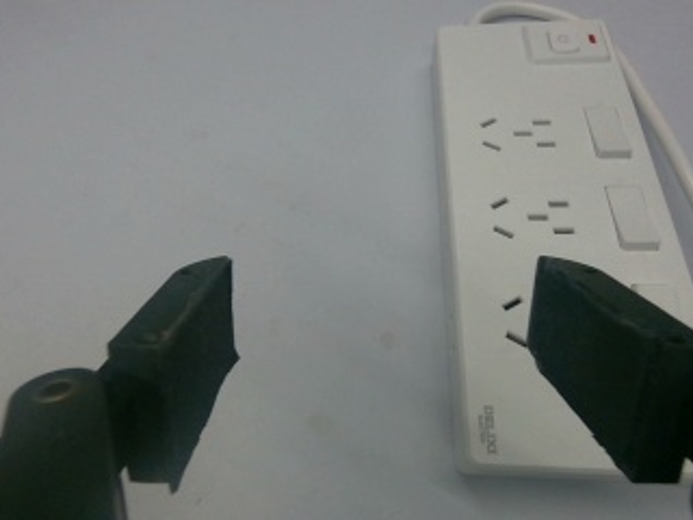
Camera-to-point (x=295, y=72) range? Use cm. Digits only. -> 27.7
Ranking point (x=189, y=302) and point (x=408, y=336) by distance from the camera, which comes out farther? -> point (x=408, y=336)
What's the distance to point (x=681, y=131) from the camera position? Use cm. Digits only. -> 23.6
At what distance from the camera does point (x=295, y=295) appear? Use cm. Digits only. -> 20.8
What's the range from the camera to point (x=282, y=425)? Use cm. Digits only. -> 18.2
